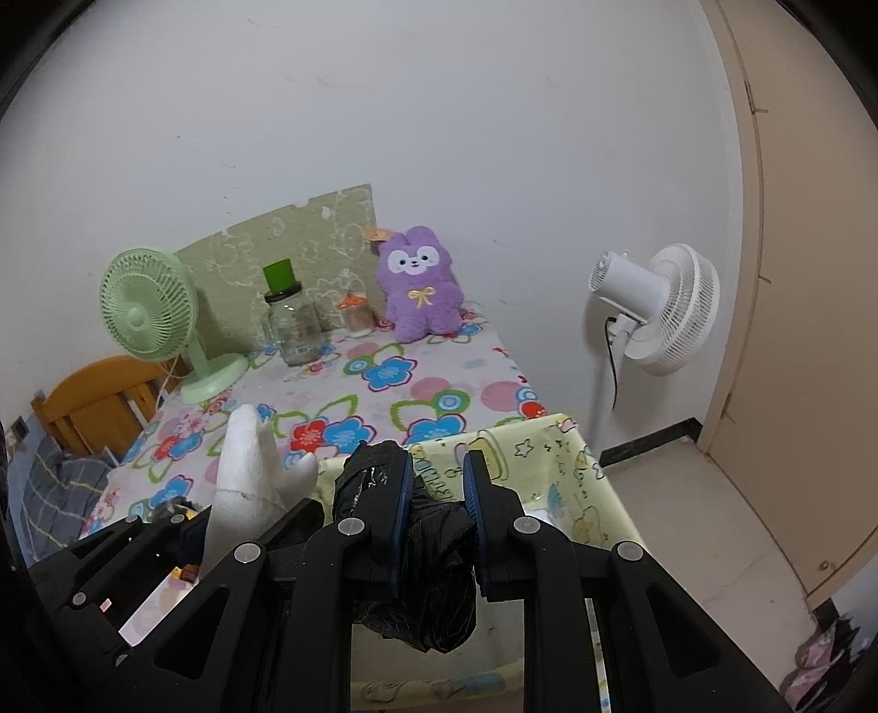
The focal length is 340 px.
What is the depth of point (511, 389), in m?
0.418
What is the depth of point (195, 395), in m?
0.542
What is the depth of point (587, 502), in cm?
17.5
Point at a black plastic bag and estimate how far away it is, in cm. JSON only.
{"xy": [431, 612], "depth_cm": 8.4}
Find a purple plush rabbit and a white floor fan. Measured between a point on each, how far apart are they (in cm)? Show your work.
Purple plush rabbit: pixel (425, 298), depth ≈ 55.6 cm
White floor fan: pixel (665, 298), depth ≈ 53.6 cm
Difference in the image plane ≈ 46.6 cm
Depth difference = 55.6 - 53.6 = 2.0 cm
Distance = √(difference in the image plane² + depth difference²) = √(46.6² + 2.0²) = 46.6 cm
